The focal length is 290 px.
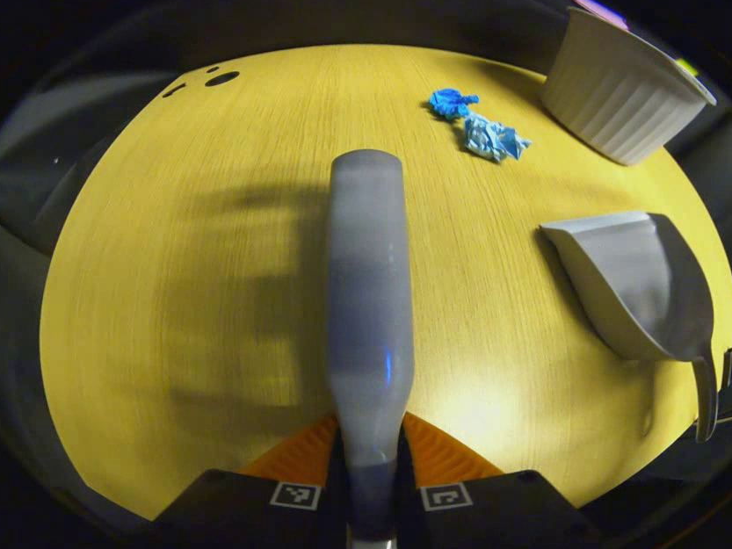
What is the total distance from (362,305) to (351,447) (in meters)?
0.068

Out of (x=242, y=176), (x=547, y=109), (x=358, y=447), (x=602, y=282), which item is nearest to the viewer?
(x=358, y=447)

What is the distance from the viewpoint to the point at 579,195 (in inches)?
7.92

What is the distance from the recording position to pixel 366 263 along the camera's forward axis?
0.364 ft

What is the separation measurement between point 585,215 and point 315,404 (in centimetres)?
27.2

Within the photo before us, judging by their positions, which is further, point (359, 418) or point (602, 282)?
point (602, 282)

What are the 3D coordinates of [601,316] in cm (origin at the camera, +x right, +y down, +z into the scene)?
(15.8, 3.0, 13.8)

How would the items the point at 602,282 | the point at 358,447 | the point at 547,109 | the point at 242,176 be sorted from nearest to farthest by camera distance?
the point at 358,447, the point at 602,282, the point at 242,176, the point at 547,109

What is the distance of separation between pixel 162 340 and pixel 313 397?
108 mm

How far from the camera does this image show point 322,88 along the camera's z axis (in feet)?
0.786

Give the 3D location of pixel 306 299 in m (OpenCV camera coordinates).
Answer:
(-0.034, 0.016, 0.156)

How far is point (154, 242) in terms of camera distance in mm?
169

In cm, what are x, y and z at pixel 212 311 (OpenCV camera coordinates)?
(-9.4, 2.4, 15.2)

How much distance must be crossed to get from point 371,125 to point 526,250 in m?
0.173

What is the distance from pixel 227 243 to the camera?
0.553ft

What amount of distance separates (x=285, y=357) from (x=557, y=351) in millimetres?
171

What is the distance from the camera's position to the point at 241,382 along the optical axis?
137 mm

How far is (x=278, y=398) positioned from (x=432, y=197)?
176 millimetres

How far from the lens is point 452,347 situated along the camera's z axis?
14.9 cm

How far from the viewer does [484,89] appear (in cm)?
26.2

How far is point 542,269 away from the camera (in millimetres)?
169

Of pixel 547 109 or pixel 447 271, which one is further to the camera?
pixel 547 109

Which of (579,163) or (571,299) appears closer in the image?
(571,299)
